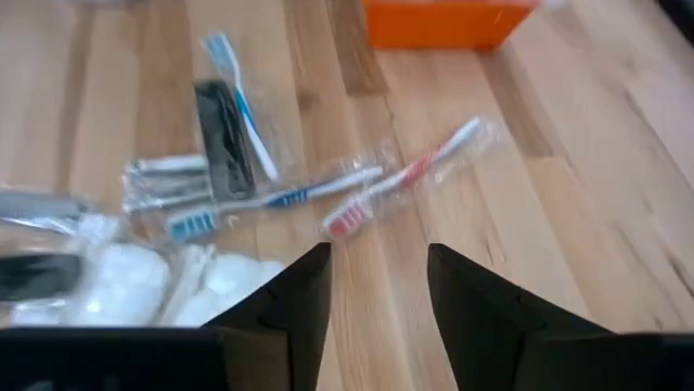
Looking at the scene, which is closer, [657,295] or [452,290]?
[452,290]

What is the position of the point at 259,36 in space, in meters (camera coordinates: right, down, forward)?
(-0.083, -0.152, 0.334)

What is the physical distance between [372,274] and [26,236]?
242mm

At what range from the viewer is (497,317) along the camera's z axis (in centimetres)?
6.6

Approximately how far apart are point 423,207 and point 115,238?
21.4cm

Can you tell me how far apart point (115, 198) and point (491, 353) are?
0.909 ft

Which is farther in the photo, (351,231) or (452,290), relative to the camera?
(351,231)

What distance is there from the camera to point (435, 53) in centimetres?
33.6

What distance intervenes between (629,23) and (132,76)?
493mm

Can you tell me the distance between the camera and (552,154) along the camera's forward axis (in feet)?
0.966

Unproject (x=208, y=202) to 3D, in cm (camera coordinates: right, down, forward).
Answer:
(-10.1, 0.4, 25.7)

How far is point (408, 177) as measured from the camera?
10.96 inches

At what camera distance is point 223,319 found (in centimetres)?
6.1

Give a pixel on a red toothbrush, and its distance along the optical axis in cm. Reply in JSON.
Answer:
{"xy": [403, 178], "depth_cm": 27.8}

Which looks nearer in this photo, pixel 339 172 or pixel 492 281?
pixel 492 281

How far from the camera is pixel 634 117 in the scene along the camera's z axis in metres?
0.315

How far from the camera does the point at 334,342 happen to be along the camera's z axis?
0.741 feet

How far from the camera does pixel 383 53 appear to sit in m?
0.333
